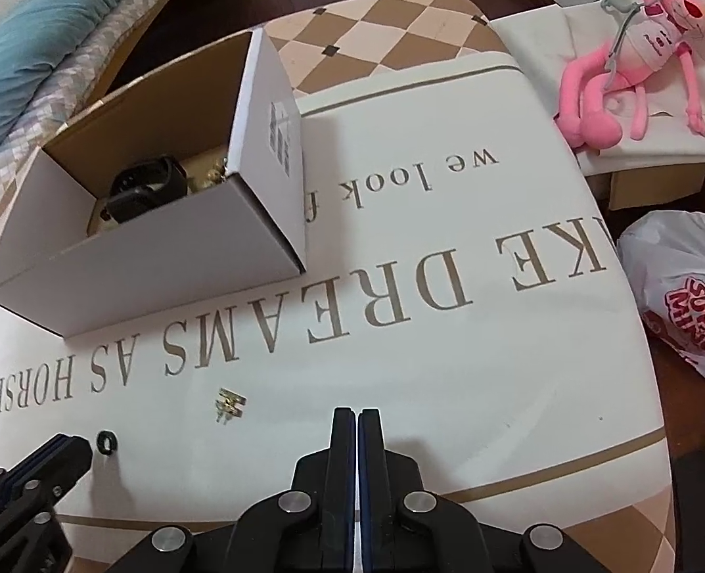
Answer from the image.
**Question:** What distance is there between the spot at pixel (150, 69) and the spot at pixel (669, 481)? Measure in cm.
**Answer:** approx 192.2 centimetres

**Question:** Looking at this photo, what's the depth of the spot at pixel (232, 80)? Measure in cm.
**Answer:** Roughly 21.0 centimetres.

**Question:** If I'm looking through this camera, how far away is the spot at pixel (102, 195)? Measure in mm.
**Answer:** 266 millimetres from the camera.

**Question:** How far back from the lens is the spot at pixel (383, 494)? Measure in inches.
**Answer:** 3.2 inches, roughly.

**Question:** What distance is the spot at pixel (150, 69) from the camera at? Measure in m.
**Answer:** Somewhere near 1.407 metres.

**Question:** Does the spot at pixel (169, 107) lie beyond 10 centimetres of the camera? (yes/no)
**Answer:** yes

